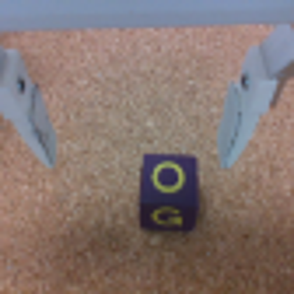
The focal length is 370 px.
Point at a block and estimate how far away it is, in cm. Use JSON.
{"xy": [166, 194], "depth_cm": 21.6}
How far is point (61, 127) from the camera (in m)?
0.294
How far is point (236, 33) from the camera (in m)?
0.367
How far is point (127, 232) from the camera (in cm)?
23.7
